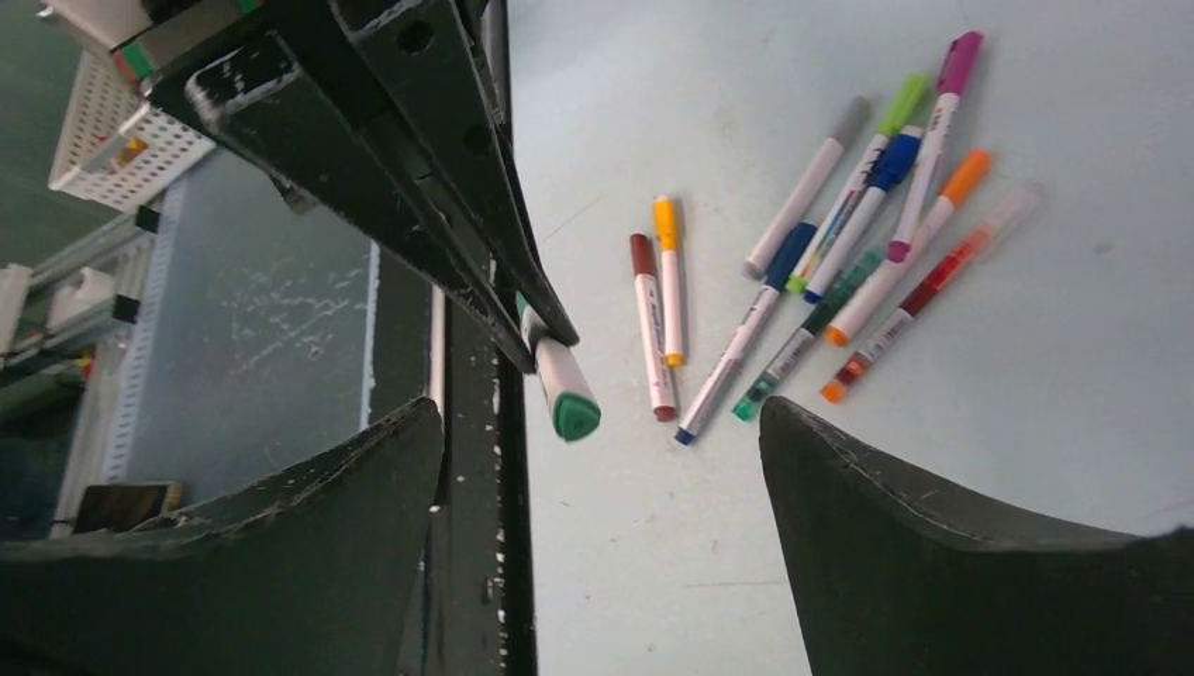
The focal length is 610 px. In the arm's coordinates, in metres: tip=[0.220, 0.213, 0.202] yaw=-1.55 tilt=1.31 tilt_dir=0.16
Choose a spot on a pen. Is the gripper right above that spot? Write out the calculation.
Pen: at (1021, 200)
Where the gripper would land: (601, 412)
Offset right in the picture ≈ 0.136 m
Offset up in the picture ≈ 0.133 m
Picture right, in the arm's axes = (cos(yaw), sin(yaw)) = (cos(-1.55), sin(-1.55)) = (0.021, -1.000)
Picture up, in the arm's axes = (-sin(yaw), cos(yaw)) = (1.000, 0.021)
Move = offset right × picture right + offset up × picture up = 0.136 × (0.021, -1.000) + 0.133 × (1.000, 0.021) = (0.136, -0.133) m
Target = tip + move = (0.220, 0.213) + (0.136, -0.133) = (0.356, 0.080) m
Length of the move = √(0.136² + (-0.133)²) = 0.190 m
Lined up (within 0.02 m)? 0.190 ≥ 0.02, so no
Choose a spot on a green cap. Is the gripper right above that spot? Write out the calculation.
Green cap: at (901, 106)
Where the gripper would land: (601, 412)
Offset right in the picture ≈ 0.095 m
Offset up in the picture ≈ 0.203 m
Picture right, in the arm's axes = (cos(yaw), sin(yaw)) = (cos(-1.55), sin(-1.55)) = (0.021, -1.000)
Picture up, in the arm's axes = (-sin(yaw), cos(yaw)) = (1.000, 0.021)
Move = offset right × picture right + offset up × picture up = 0.095 × (0.021, -1.000) + 0.203 × (1.000, 0.021) = (0.205, -0.091) m
Target = tip + move = (0.220, 0.213) + (0.205, -0.091) = (0.425, 0.122) m
Length of the move = √(0.205² + (-0.091)²) = 0.224 m
Lined up (within 0.02 m)? 0.224 ≥ 0.02, so no
